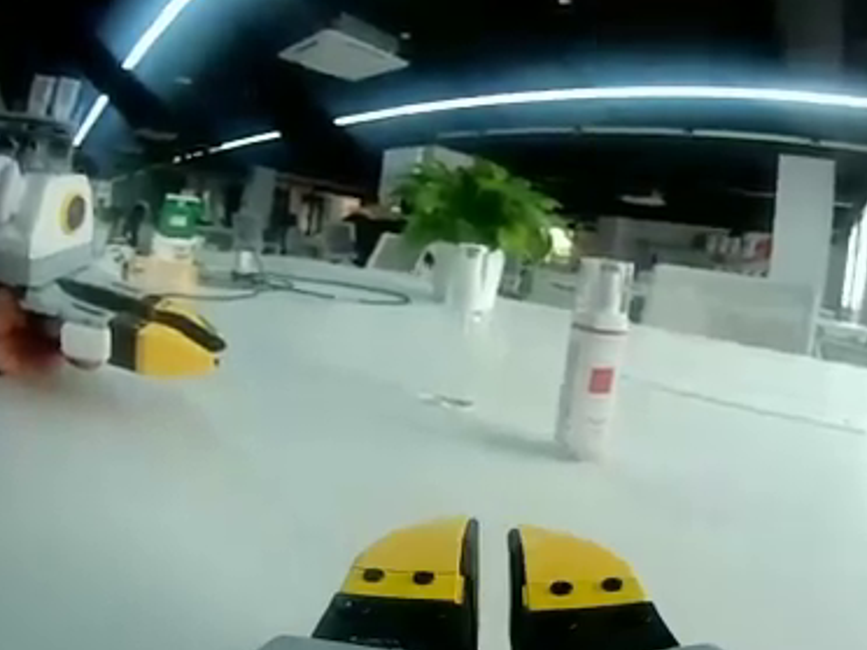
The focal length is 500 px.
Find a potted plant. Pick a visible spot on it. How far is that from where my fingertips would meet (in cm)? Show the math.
Where the fingertips would meet: pixel (546, 489), depth ≈ 12.8 cm
Potted plant: pixel (476, 215), depth ≈ 93.9 cm
Forward = object depth − fingertip depth = 93.9 − 12.8 = 81.1 cm
Right of the fingertips ≈ -6.7 cm
Down from the fingertips ≈ -19.3 cm
Total distance = √(forward² + right² + down²) = √(81.1² + (-6.7)² + (-19.3)²) = 83.6 cm
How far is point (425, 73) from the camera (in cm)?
404.9
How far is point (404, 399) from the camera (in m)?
0.364
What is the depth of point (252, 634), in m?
0.102
